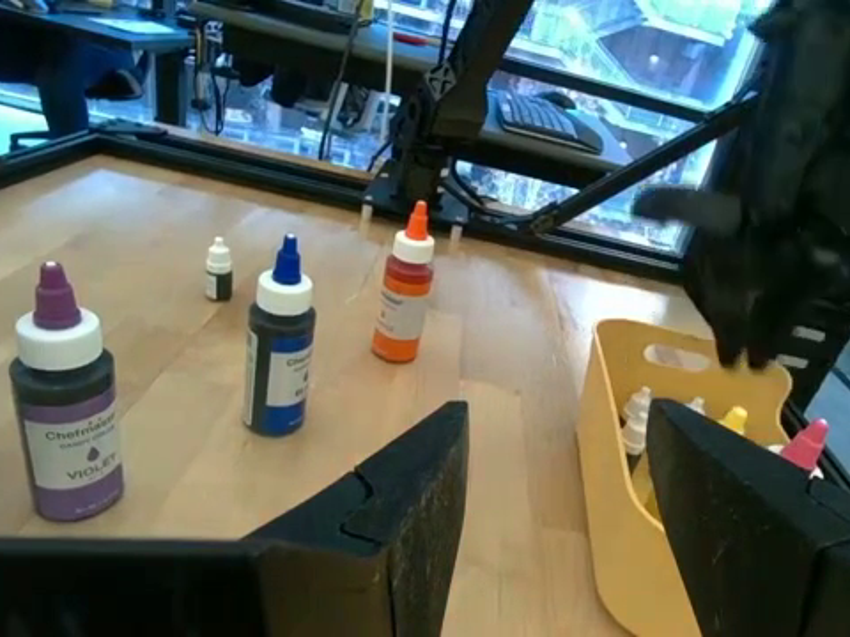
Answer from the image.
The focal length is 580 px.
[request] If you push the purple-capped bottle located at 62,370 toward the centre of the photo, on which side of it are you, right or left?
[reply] left
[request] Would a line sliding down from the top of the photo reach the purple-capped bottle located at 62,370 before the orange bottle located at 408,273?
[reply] no
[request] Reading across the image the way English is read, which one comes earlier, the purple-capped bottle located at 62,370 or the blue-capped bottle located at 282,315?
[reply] the purple-capped bottle
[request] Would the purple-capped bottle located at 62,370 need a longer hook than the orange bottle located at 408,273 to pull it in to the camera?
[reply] no
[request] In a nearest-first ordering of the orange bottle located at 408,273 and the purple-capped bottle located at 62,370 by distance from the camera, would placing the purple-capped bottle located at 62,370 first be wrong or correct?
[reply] correct
